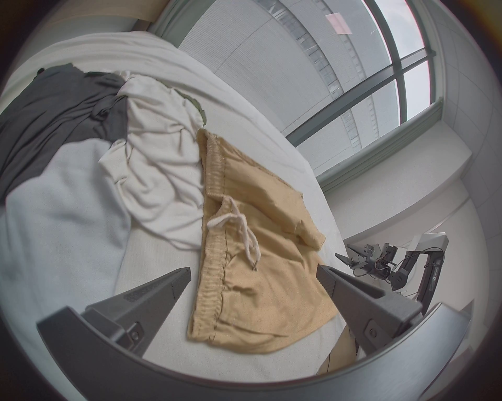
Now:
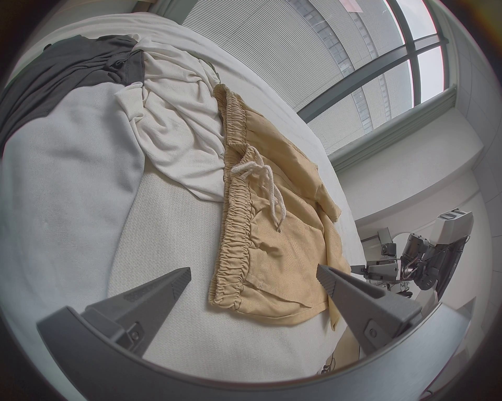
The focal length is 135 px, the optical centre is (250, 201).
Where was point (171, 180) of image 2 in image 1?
[154, 234]
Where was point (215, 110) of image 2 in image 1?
[195, 160]
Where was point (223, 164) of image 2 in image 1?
[201, 214]
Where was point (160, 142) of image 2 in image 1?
[143, 202]
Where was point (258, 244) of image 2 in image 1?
[231, 287]
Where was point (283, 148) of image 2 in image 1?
[260, 193]
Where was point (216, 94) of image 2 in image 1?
[199, 138]
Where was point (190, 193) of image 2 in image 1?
[171, 244]
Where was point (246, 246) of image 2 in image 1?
[220, 290]
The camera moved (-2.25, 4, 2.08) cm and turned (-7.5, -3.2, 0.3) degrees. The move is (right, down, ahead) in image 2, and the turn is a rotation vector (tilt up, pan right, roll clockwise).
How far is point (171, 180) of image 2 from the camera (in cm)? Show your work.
Same point in image 1: (154, 234)
Lens distortion: too large to triangulate
Depth by eye ≈ 11.9 cm
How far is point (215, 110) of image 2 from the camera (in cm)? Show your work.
Same point in image 1: (195, 160)
Lens distortion: too large to triangulate
Depth by eye ≈ 16.2 cm
